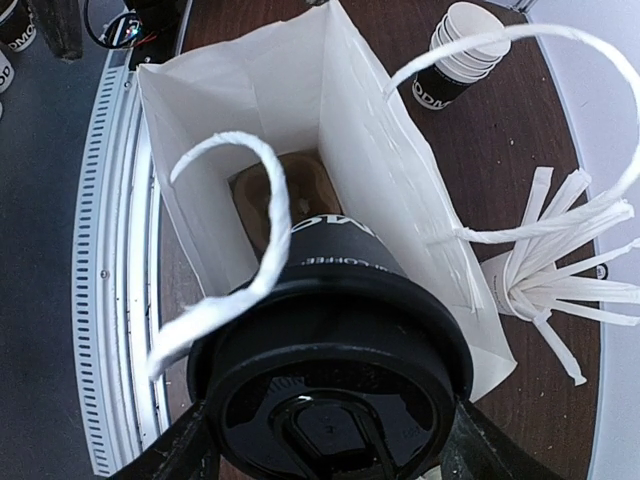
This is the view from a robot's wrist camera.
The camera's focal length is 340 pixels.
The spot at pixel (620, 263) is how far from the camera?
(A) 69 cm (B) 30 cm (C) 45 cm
C

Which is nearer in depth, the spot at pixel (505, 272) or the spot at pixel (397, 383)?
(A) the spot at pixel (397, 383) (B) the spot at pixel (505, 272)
A

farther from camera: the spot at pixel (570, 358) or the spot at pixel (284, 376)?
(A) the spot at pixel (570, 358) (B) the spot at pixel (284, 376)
A

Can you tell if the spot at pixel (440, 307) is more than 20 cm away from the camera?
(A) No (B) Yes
A

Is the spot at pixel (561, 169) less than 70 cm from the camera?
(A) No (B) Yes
B

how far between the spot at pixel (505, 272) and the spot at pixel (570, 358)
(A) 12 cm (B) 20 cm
A

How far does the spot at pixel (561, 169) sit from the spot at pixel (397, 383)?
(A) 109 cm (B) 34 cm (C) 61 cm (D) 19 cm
C

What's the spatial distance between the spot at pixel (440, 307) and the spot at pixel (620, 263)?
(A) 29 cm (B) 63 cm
B

